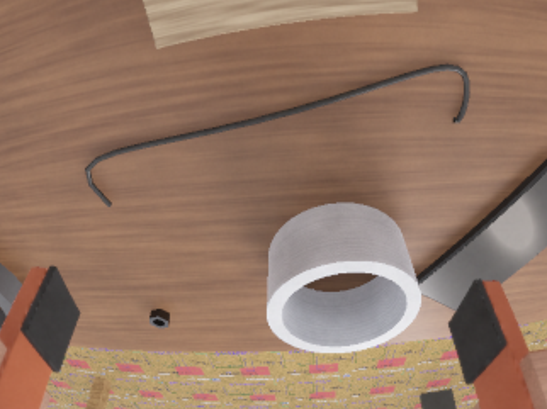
(1) How much lateral travel brings the tool tip in line with the phone?
Solution: Right 16.5 cm
(2) whats the distance gripper tips -> the nut
Solution: 22.9 cm
(3) The gripper must shift which way to line up with the roll of tape at column 332, row 252, left or right?
Solution: Right
(4) Lateral shift needed to align the end effector with point column 45, row 21?
Solution: Left 11.5 cm
(5) From this vantage point, how far off is point column 45, row 21?
Solution: 15.4 cm
(6) Is point column 349, row 148 inside 30 cm of the manipulator's finger tips? Answer yes or no.
Solution: Yes
